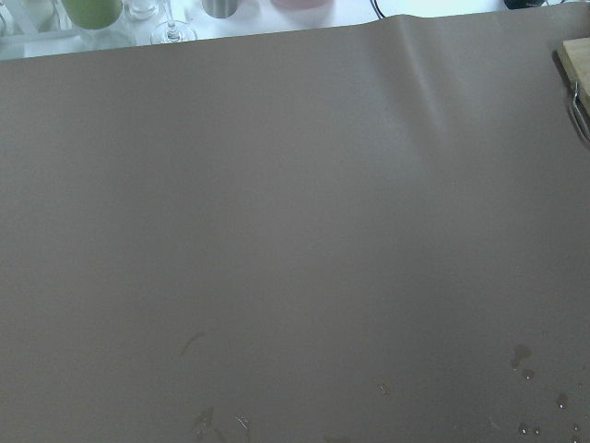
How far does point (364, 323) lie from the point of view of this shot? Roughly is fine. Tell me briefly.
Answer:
19 inches.
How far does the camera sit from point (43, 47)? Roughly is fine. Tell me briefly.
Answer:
It's 26 inches away.
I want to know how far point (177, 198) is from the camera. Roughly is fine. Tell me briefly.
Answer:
That's 20 inches.
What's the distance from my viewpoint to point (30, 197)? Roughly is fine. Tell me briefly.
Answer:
It's 19 inches away.
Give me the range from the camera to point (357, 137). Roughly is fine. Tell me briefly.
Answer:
21 inches or so.
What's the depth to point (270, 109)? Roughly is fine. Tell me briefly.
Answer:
It's roughly 21 inches from the lens.
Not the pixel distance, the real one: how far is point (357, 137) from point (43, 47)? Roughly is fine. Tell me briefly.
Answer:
Roughly 20 inches in a straight line.
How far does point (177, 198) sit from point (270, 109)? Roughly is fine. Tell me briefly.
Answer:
That's roughly 6 inches.
